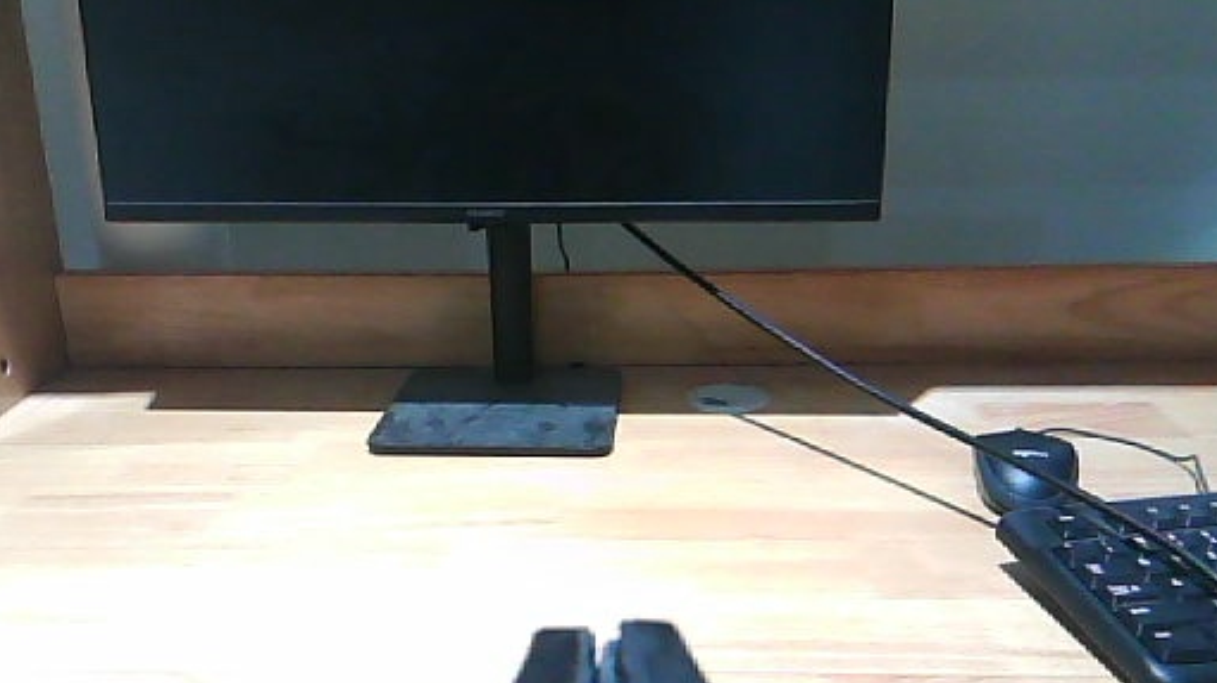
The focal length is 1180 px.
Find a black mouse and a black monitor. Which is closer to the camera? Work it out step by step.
Black mouse: pixel (1025, 467), depth ≈ 67.4 cm
Black monitor: pixel (484, 39), depth ≈ 78.0 cm
Compare the depths: 67.4 < 78.0
Closer: black mouse
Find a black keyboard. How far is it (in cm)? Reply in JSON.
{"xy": [1211, 586], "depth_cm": 56.8}
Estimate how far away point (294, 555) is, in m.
0.675
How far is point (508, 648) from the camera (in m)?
0.582
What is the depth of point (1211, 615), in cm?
55.1
